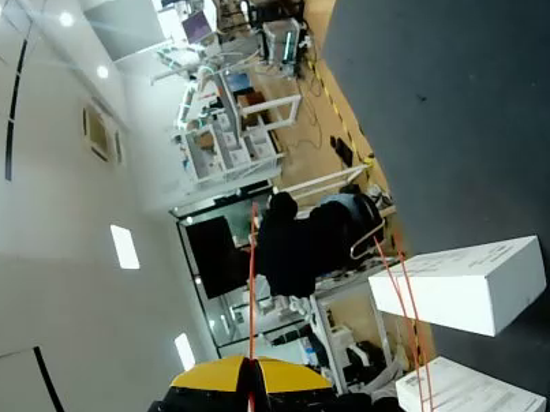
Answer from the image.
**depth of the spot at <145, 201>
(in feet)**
15.7ft

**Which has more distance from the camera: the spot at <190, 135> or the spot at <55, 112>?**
The spot at <190, 135>

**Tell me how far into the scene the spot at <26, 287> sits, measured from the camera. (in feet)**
4.6ft

